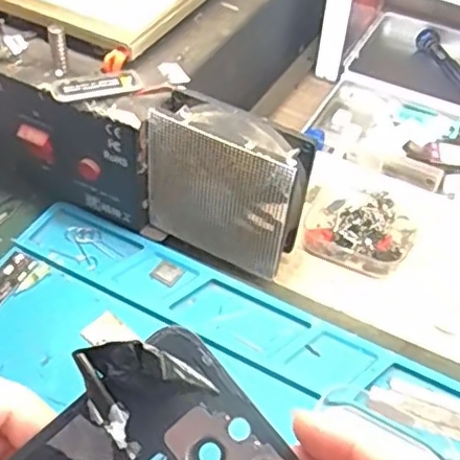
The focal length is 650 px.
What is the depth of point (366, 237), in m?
0.374
